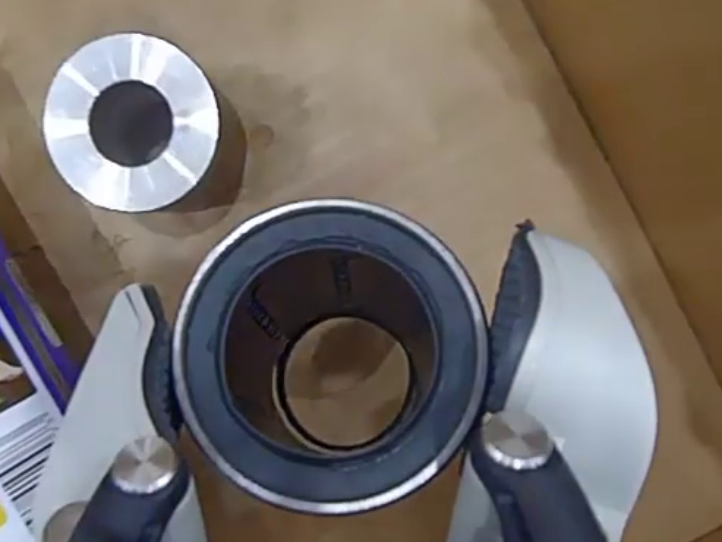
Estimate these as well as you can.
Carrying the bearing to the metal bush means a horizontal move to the left in the frame.
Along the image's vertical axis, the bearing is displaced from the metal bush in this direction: down.
